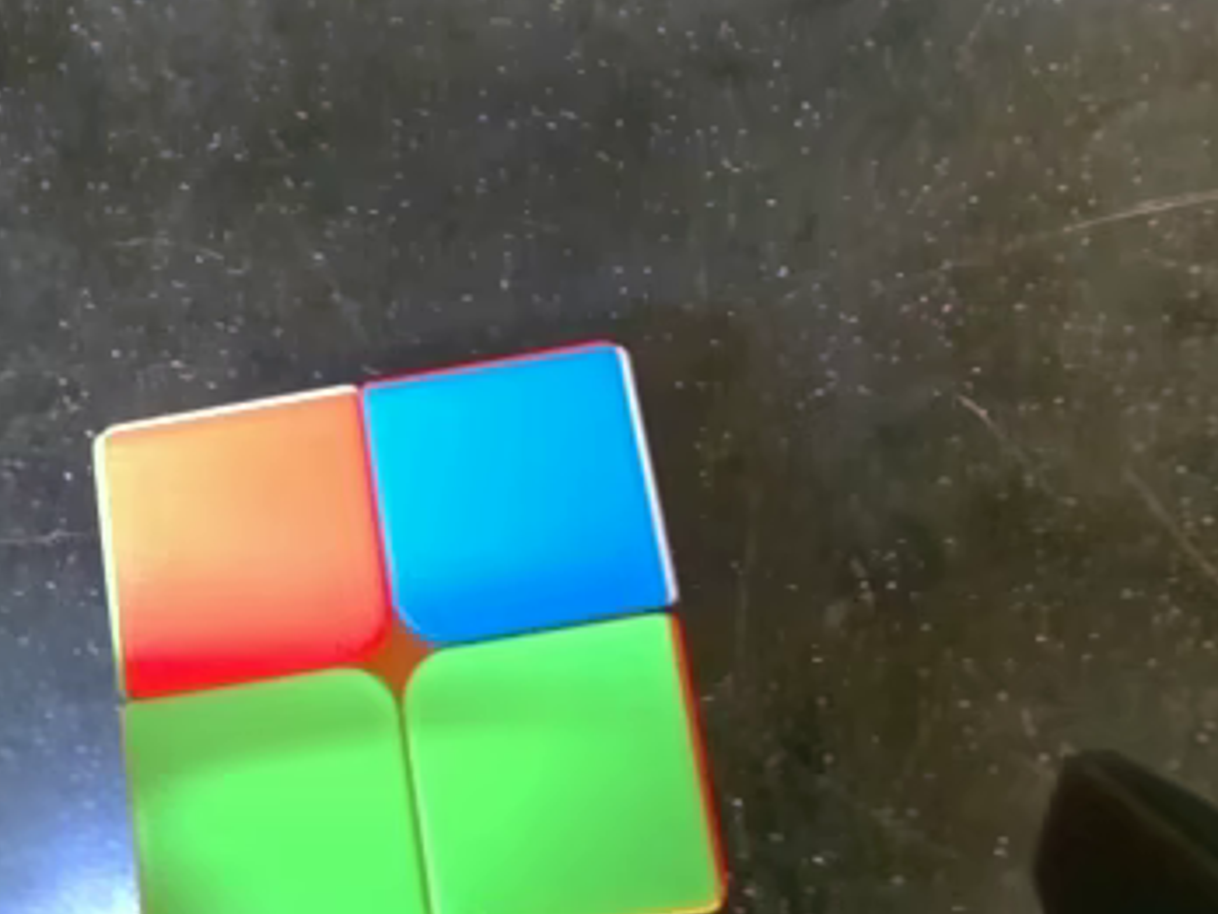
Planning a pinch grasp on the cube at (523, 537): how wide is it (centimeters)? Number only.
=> 2.5
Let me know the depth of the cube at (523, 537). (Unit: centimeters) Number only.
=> 10.1
